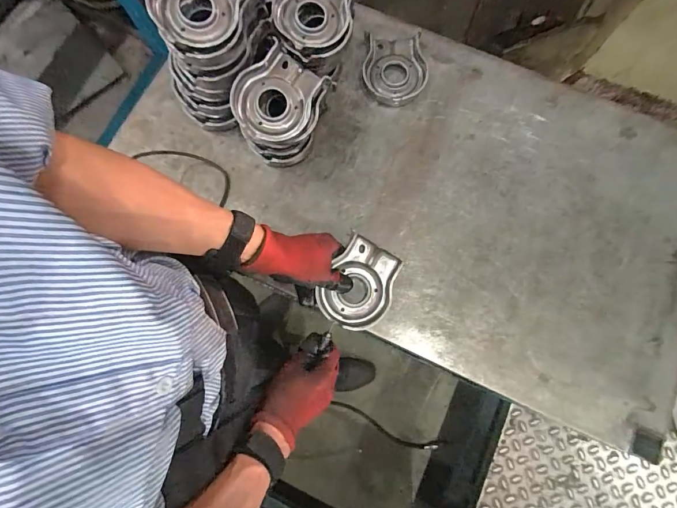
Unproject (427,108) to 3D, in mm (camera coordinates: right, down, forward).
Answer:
(146, -239, 574)

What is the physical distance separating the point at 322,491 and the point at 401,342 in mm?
907

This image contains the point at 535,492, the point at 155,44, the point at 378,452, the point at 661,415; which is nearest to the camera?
the point at 661,415

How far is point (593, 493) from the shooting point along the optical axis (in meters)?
0.824

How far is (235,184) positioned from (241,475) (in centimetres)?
38.5

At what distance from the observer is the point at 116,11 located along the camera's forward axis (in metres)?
1.590

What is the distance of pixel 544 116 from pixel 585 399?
432 mm

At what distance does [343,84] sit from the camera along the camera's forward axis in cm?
58.0

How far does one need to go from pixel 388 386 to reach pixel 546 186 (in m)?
0.883

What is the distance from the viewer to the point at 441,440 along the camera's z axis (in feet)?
3.725

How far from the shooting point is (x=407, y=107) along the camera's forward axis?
570 millimetres

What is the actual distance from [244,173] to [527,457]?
0.915 metres

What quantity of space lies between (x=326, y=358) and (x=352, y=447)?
83.9cm

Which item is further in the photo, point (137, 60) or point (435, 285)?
point (137, 60)

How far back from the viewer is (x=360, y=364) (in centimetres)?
120.3

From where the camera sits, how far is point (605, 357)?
47.7 cm

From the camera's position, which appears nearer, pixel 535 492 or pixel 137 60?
pixel 535 492

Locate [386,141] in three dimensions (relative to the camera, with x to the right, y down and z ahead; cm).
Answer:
(7.8, -18.1, 56.5)

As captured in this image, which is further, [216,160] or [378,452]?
[378,452]

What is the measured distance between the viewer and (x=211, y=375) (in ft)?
1.071

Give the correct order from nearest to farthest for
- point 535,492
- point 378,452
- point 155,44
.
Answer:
point 535,492
point 378,452
point 155,44

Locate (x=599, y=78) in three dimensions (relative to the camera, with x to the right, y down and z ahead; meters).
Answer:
(0.450, -0.302, 0.587)

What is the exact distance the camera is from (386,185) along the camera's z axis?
546 millimetres
